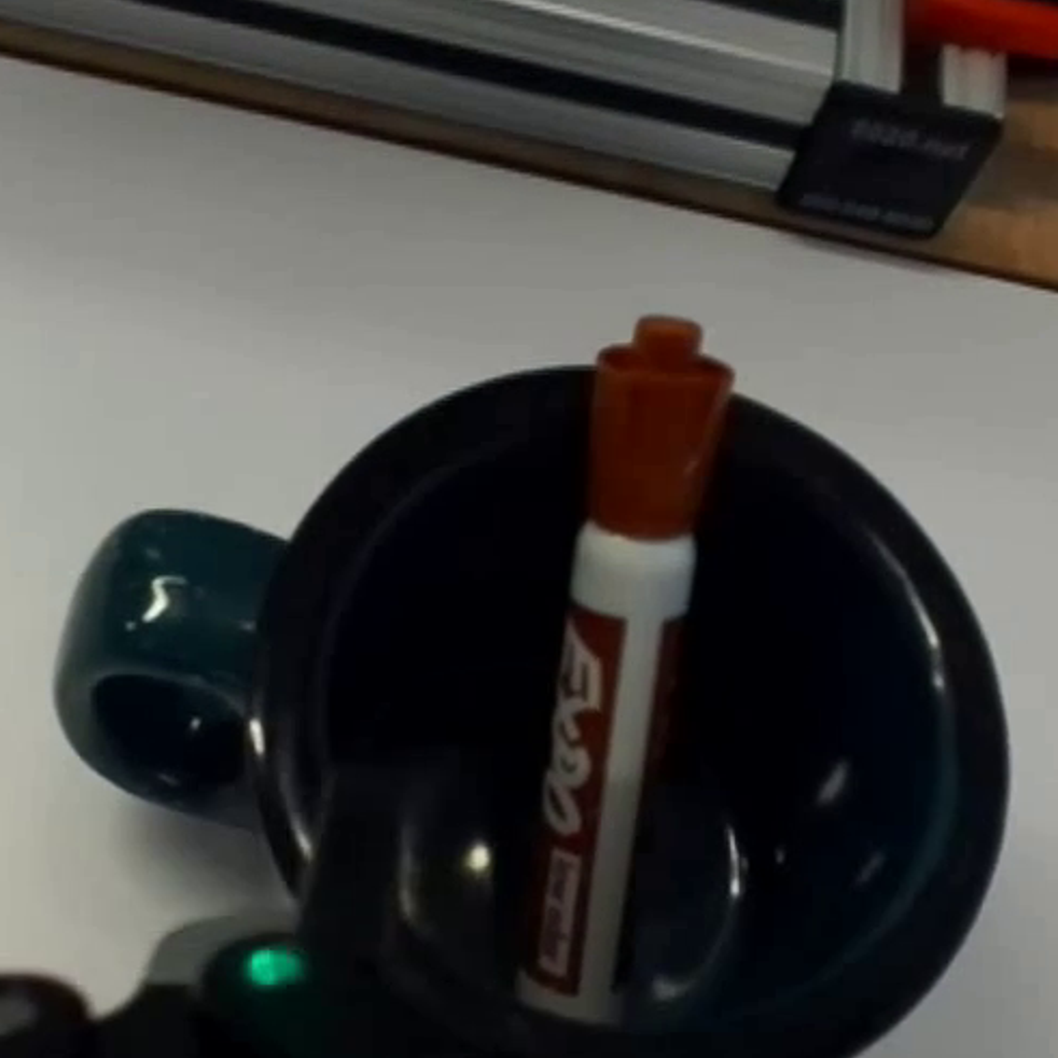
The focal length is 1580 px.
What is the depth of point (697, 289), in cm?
34.7
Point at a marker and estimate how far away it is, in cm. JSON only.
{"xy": [664, 384], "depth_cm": 20.6}
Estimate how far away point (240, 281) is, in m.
0.329
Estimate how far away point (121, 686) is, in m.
0.228
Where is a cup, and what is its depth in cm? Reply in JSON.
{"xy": [311, 675], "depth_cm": 19.8}
